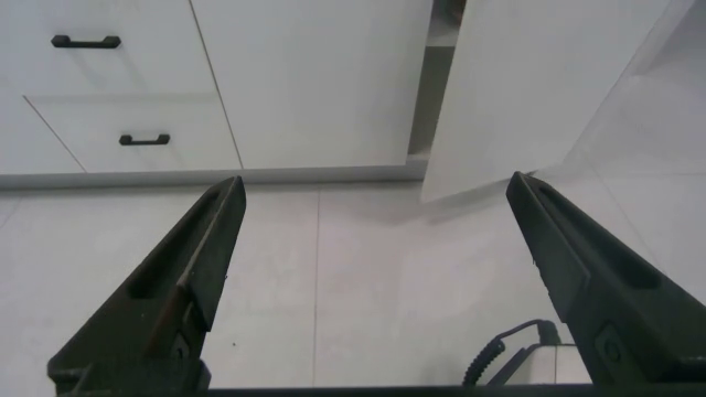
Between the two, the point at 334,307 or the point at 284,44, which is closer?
the point at 284,44

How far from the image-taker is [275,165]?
85.2cm

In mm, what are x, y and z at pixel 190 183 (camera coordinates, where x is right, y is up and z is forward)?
(-426, 55, 951)

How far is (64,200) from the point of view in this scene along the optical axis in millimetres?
916

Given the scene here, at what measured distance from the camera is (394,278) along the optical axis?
0.806 m

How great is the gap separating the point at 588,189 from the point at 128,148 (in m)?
1.206

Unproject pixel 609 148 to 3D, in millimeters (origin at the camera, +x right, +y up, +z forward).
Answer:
(836, 181, 1144)

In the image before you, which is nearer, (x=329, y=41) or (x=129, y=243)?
(x=329, y=41)

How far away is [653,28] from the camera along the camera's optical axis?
1.978 feet

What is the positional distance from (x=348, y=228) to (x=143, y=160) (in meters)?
0.499

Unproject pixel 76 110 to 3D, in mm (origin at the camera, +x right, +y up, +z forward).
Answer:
(-547, 187, 708)

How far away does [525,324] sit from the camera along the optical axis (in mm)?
737

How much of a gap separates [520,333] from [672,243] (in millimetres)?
544

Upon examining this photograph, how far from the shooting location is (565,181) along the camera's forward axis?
103.7 cm

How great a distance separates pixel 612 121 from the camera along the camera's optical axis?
1.232m

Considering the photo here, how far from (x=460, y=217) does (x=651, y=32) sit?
515 mm

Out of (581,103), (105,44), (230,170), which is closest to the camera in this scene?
(105,44)

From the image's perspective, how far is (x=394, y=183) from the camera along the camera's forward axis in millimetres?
987

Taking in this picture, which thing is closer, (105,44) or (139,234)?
(105,44)

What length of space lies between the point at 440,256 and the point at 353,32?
52.1 centimetres

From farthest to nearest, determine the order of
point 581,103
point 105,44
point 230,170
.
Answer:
point 230,170, point 581,103, point 105,44

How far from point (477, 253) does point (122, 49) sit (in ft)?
2.733

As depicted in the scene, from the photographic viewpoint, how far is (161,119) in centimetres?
73.2
